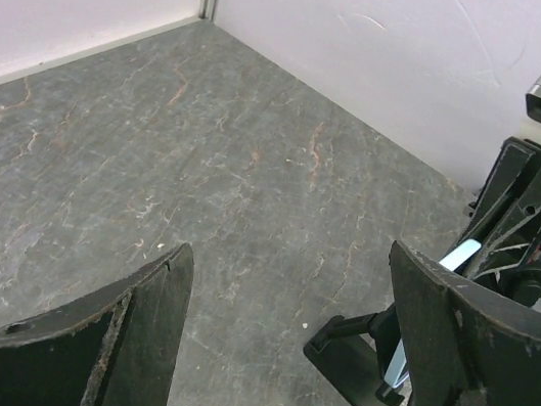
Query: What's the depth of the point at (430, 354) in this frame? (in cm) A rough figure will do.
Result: 10 centimeters
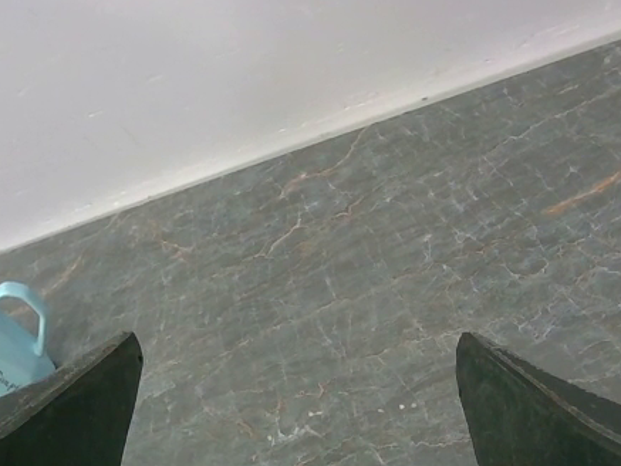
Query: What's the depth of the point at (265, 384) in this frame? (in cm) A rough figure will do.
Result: 38 centimeters
